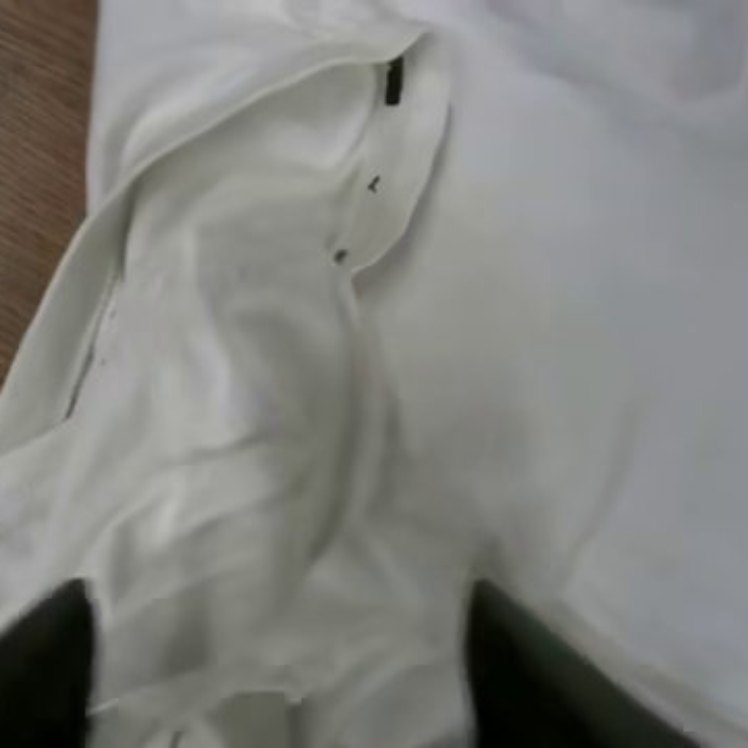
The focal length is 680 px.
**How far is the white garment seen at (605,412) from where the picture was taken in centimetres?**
20.9

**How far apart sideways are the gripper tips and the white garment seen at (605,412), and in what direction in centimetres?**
right by 10.0

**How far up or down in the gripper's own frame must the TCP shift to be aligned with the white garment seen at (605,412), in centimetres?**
down by 3.0

